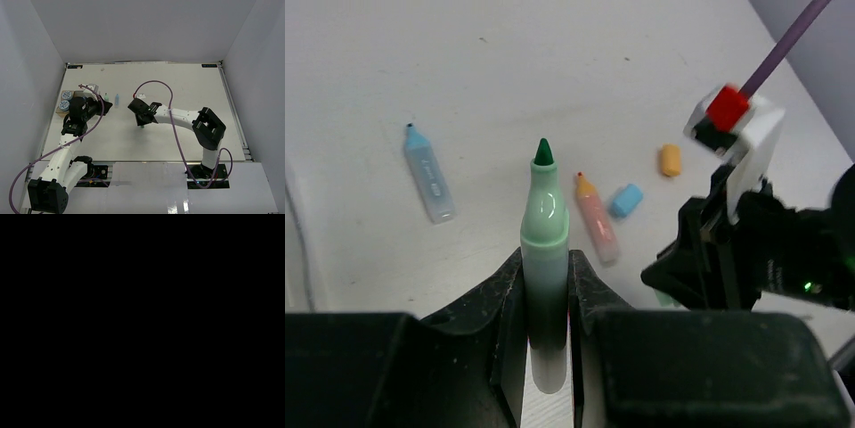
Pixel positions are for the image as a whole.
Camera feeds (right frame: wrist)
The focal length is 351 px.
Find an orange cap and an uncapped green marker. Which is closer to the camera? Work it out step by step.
Orange cap: pixel (669, 160), depth ≈ 44.1 cm
Uncapped green marker: pixel (544, 215), depth ≈ 9.7 cm
Depths: 9.7 < 44.1
Closer: uncapped green marker
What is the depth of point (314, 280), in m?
0.276
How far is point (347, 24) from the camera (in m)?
0.361
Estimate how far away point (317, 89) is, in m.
0.327
